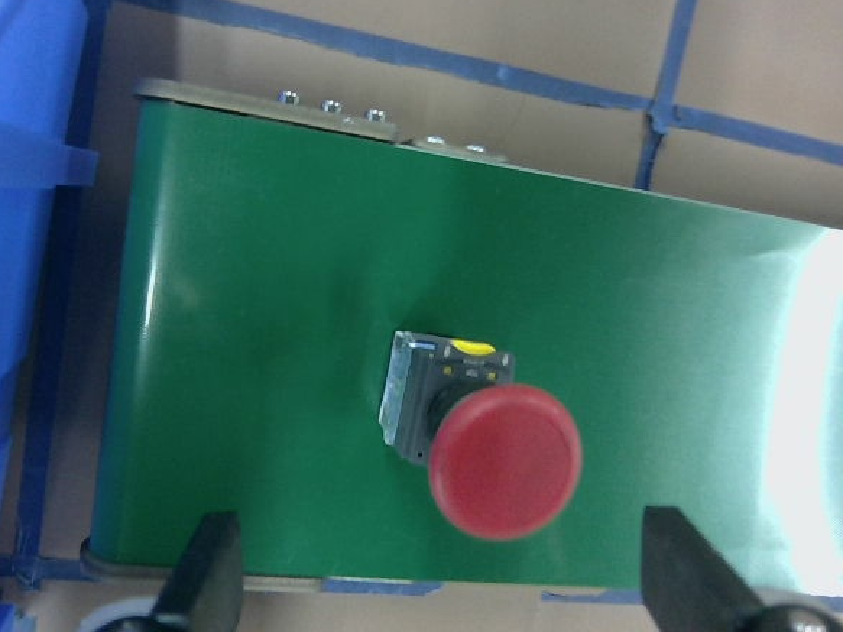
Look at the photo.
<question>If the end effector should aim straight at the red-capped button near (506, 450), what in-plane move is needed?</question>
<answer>20 mm right, 12 mm up</answer>
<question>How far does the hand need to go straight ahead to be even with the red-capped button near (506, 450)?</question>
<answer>19 mm</answer>
